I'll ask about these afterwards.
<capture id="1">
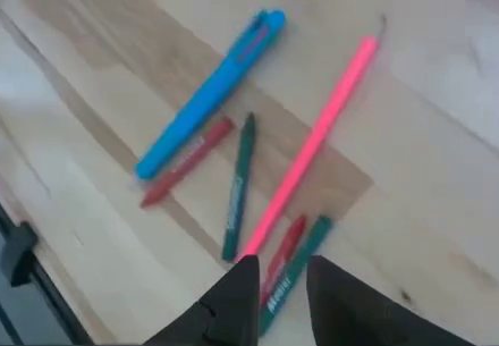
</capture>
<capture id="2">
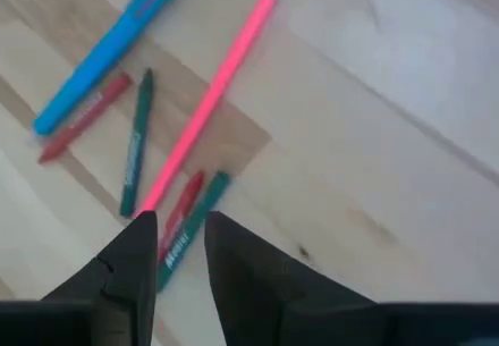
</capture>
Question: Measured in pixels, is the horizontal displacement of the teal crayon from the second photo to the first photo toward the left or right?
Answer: right

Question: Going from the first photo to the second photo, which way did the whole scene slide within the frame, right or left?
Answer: left

